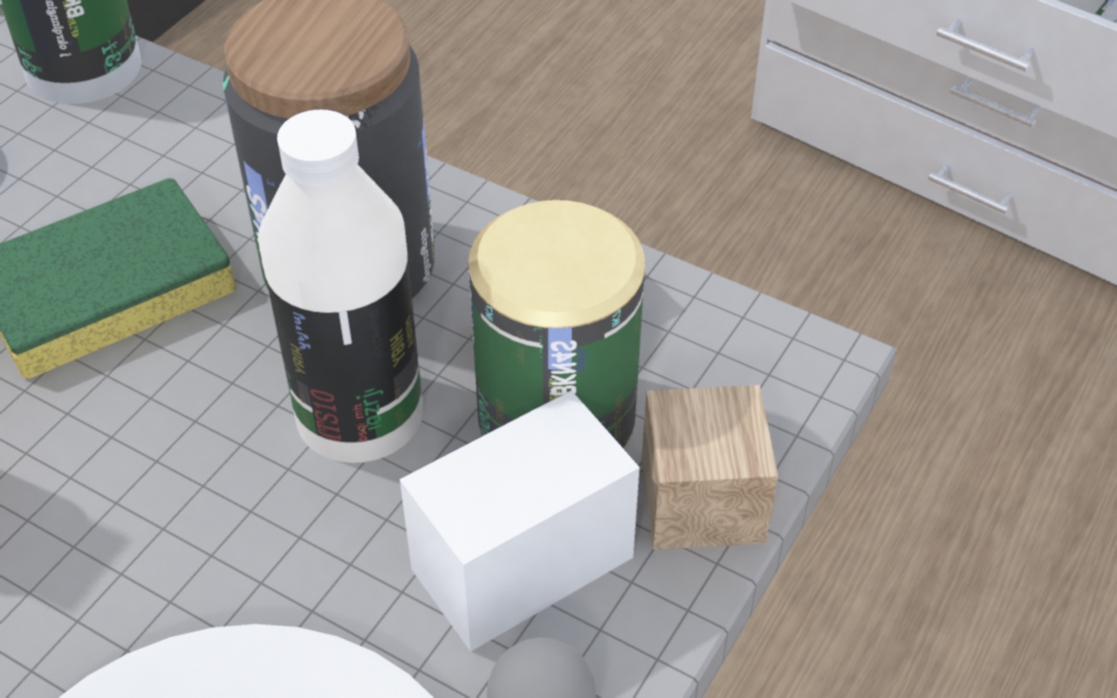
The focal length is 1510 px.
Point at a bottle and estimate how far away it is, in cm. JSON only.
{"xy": [340, 296], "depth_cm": 61.1}
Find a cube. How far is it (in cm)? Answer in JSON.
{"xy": [708, 467], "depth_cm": 62.9}
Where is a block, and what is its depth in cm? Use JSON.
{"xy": [520, 518], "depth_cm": 59.3}
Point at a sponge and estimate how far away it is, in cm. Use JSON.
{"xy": [106, 276], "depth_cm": 73.8}
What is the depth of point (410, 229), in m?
0.72
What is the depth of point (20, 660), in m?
0.62
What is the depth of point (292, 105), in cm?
64.5
